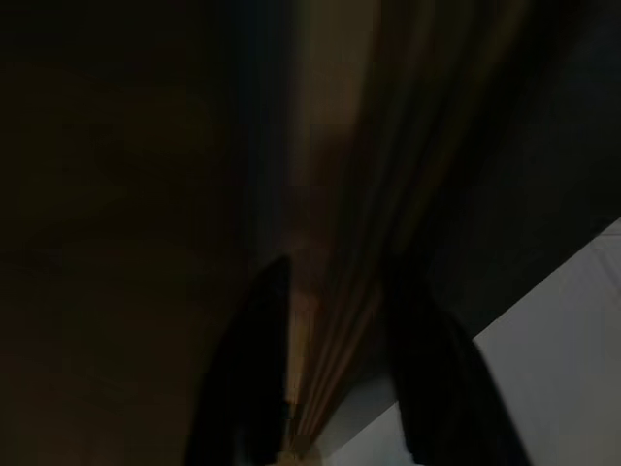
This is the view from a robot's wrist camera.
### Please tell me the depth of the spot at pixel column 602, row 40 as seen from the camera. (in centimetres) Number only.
7.5

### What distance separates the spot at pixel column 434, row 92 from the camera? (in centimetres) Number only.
8.5

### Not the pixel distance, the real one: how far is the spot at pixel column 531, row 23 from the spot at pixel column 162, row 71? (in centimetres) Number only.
7.7

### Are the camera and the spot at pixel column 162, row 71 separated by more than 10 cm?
No

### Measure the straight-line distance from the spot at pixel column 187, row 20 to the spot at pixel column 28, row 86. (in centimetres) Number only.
3.8

